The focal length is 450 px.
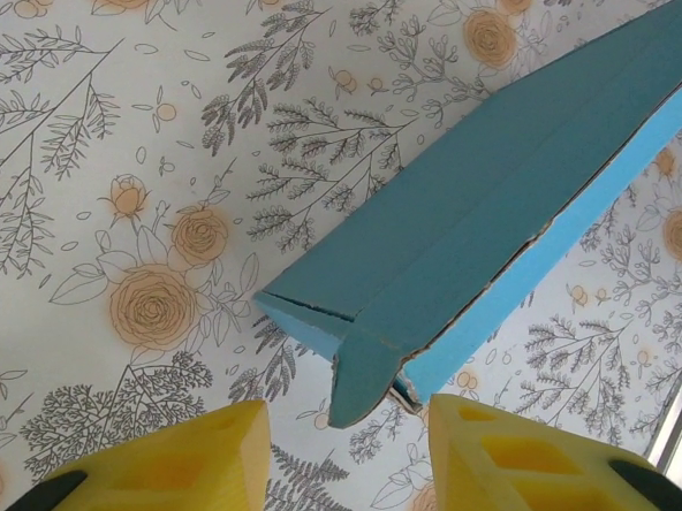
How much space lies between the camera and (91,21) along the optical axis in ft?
0.718

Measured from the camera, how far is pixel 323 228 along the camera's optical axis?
24.6cm

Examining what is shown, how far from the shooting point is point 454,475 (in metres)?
0.073

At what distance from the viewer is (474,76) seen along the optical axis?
0.283 metres

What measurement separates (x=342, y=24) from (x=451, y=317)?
215 millimetres

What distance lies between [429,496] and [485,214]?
0.612 ft

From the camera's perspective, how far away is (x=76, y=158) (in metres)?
0.212

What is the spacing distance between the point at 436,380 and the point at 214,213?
0.508ft

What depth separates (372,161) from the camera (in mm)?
258

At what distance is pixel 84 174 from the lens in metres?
0.212

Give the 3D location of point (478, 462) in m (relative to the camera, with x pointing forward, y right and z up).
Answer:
(0.065, 0.020, -0.030)

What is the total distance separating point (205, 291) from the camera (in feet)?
0.738

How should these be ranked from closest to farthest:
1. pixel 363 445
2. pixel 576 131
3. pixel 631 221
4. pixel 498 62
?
pixel 576 131, pixel 363 445, pixel 498 62, pixel 631 221

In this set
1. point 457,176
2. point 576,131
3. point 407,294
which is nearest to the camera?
point 407,294

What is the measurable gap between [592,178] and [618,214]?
0.222 meters

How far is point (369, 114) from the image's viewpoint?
25.9cm

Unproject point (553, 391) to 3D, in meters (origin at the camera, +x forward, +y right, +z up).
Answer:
(0.282, 0.134, -0.086)

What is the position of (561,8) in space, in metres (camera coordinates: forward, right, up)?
(0.310, 0.154, 0.172)

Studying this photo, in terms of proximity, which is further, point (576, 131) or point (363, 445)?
point (363, 445)

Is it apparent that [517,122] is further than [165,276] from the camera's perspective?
No

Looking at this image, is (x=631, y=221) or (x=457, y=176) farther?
(x=631, y=221)

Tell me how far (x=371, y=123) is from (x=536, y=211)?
0.507ft

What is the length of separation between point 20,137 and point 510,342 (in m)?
0.285
